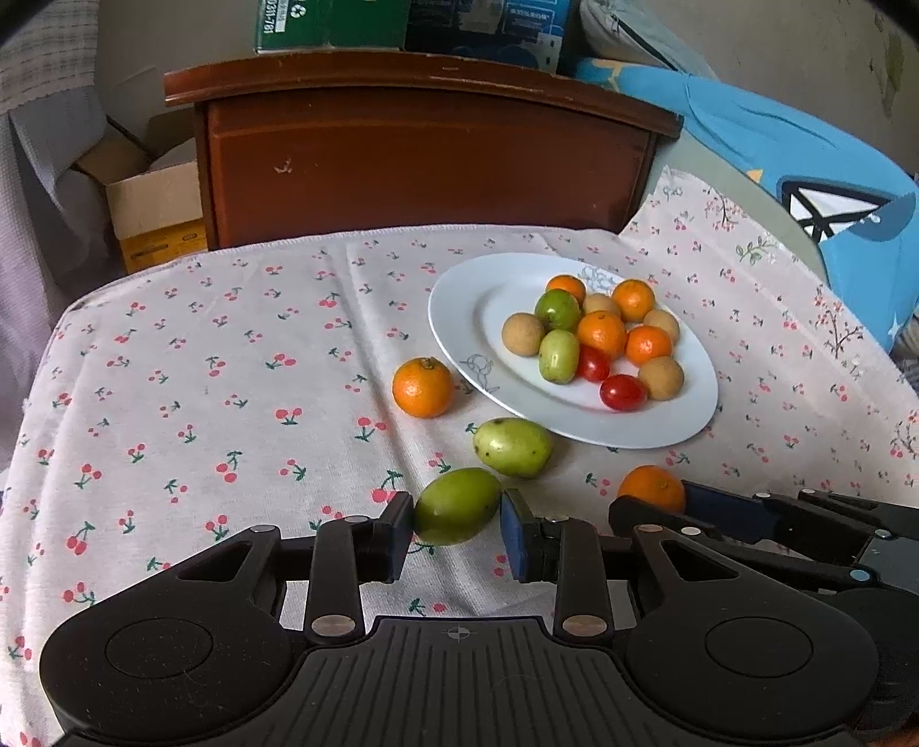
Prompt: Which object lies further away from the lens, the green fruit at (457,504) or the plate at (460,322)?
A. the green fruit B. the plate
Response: B.

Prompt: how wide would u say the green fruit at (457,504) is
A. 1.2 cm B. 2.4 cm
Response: B.

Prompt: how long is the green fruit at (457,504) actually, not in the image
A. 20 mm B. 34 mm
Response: B.

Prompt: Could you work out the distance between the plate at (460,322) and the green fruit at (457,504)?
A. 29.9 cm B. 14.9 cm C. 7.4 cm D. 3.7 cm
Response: B.

